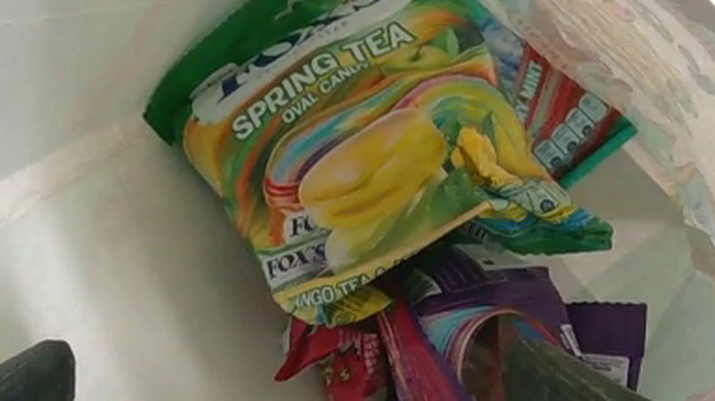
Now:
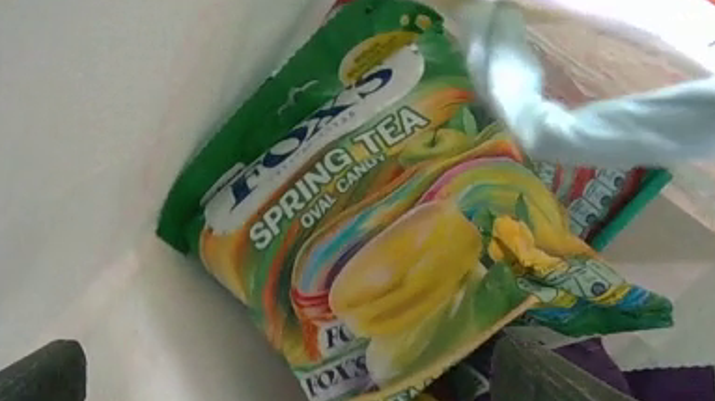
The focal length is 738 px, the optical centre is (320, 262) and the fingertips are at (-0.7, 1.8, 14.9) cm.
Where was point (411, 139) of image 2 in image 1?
[395, 53]
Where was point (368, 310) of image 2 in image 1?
[334, 204]
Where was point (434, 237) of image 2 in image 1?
[403, 142]
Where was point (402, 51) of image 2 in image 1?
out of view
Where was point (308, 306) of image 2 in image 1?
[279, 195]
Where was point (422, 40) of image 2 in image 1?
out of view
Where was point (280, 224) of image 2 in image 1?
[263, 118]
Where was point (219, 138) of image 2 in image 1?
[215, 35]
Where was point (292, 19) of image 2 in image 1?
out of view
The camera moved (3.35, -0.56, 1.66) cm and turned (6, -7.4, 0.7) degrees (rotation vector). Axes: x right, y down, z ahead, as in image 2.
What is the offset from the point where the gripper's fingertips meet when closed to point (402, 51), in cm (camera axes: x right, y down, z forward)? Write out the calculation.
Same point in image 1: out of view, so can't triangulate
Estimated depth: about 23.9 cm
Right of the camera = (x - centre x) * depth / focal length = (402 - 320) * 23.9 / 738 = 2.7 cm
Down from the camera = (y - centre y) * depth / focal length = (51 - 262) * 23.9 / 738 = -6.8 cm
From the fingertips = (right, down, depth) - fingertips = (2.7, -6.8, 23.9) - (-0.7, 1.8, 14.9) = (3.4, -8.6, 9.0) cm
Between the fingers? no
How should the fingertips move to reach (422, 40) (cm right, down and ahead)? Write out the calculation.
Same point in image 1: out of view, so can't triangulate
Estimated depth: about 23.6 cm
Right of the camera = (x - centre x) * depth / focal length = (422 - 320) * 23.6 / 738 = 3.3 cm
Down from the camera = (y - centre y) * depth / focal length = (40 - 262) * 23.6 / 738 = -7.1 cm
From the fingertips = (right, down, depth) - fingertips = (3.3, -7.1, 23.6) - (-0.7, 1.8, 14.9) = (4.0, -8.9, 8.7) cm
Between the fingers? no
